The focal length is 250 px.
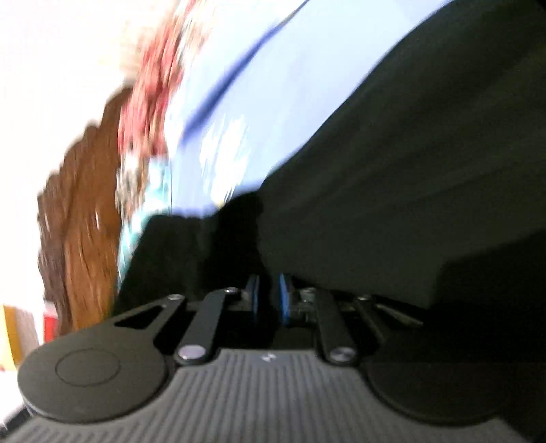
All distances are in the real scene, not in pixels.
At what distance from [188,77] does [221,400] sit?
2.553 ft

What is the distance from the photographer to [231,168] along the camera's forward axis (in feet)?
1.209

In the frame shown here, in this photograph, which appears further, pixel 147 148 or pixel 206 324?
pixel 147 148

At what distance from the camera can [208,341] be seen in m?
0.061

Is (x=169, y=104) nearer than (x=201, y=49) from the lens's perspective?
No

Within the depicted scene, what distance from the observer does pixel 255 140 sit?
0.320 meters

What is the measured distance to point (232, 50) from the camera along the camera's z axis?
0.445 m

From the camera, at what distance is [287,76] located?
28.2 cm

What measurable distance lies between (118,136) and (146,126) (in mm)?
351

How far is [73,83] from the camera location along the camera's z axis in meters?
1.044

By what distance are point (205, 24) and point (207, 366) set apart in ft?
2.332

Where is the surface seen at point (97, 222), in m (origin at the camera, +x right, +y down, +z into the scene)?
(-0.732, 0.006, 0.921)

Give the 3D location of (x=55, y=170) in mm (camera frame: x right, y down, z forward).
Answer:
(-1044, -247, 909)

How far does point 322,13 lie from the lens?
0.764ft

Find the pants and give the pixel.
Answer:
[410,170]

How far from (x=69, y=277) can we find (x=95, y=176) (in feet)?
1.568

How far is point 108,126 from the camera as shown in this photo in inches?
42.77

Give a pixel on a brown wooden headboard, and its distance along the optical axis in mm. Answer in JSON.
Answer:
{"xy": [78, 218], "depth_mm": 882}

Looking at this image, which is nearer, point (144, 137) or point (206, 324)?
point (206, 324)
